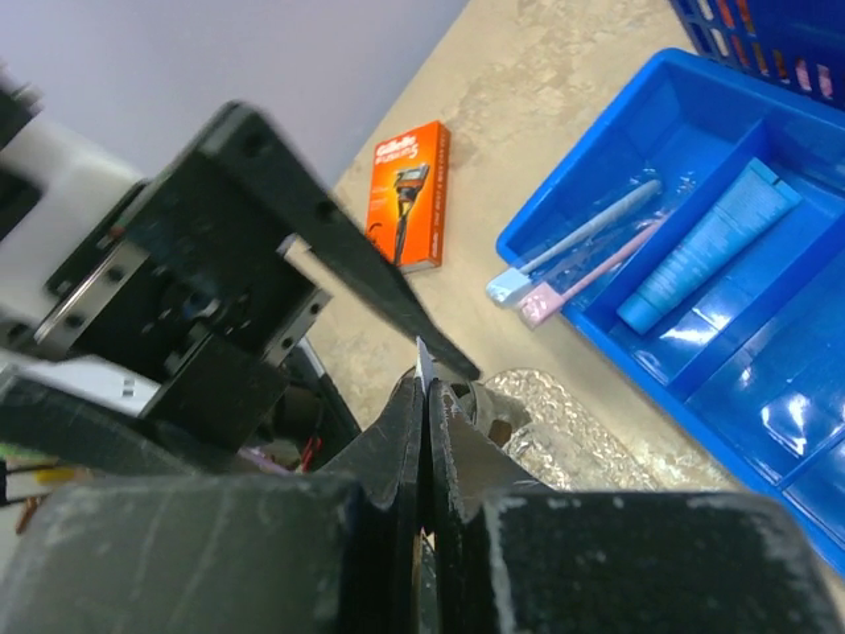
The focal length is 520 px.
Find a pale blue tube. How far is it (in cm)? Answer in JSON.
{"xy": [758, 197], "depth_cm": 37.6}
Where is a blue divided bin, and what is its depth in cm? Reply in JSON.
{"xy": [743, 362], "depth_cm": 36.8}
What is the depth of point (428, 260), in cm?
55.6
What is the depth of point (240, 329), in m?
0.21
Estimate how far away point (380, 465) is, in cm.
8.3
